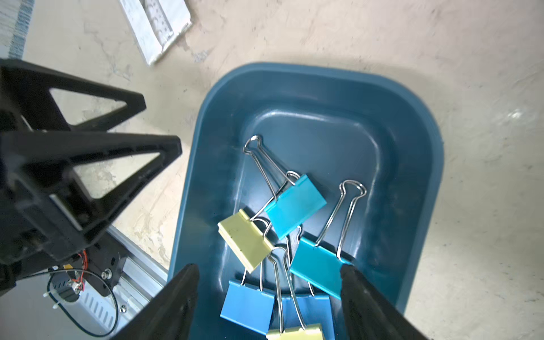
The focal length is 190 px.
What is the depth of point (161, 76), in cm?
24.7
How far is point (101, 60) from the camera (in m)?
0.28
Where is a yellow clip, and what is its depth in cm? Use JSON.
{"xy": [240, 233], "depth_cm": 18.7}
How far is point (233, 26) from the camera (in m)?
0.22
